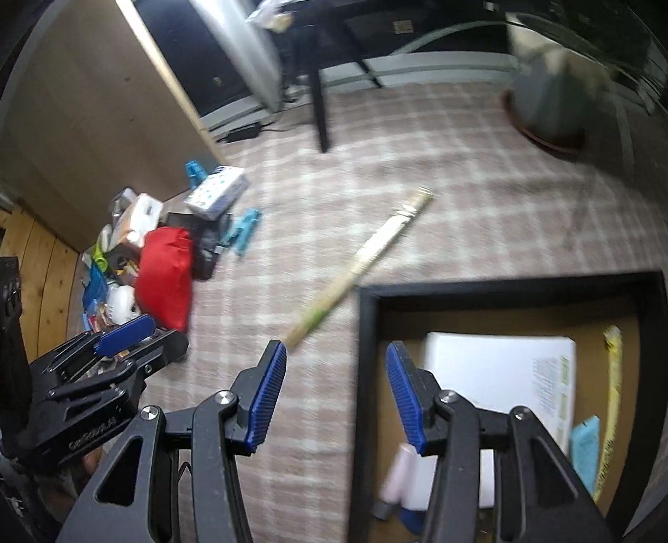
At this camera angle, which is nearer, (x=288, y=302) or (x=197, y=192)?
(x=288, y=302)

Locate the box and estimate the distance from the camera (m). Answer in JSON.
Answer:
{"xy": [365, 335], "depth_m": 0.170}

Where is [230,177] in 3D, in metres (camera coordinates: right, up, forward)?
(-0.124, 0.114, 0.289)

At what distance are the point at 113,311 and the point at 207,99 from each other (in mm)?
379

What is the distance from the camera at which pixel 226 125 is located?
0.38 m

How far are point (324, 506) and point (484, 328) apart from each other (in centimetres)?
21.2

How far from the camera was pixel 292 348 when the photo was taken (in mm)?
228

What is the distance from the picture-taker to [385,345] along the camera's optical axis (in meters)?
0.21

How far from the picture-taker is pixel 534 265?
0.19 metres

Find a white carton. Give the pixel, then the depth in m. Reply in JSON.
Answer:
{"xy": [497, 370], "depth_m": 0.141}

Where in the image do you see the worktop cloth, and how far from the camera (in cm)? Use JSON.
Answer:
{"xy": [464, 216], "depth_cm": 22.4}

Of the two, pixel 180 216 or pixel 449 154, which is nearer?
pixel 449 154

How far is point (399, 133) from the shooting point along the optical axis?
276mm

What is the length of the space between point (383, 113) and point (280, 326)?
0.934 feet

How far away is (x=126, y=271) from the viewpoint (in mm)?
292

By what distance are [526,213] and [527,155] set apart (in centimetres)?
8.6

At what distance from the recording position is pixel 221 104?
372mm

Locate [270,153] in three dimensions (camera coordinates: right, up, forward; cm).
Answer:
(-8.4, 15.7, 32.1)

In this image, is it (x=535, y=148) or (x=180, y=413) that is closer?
(x=180, y=413)

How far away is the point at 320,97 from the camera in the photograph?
24.8 centimetres
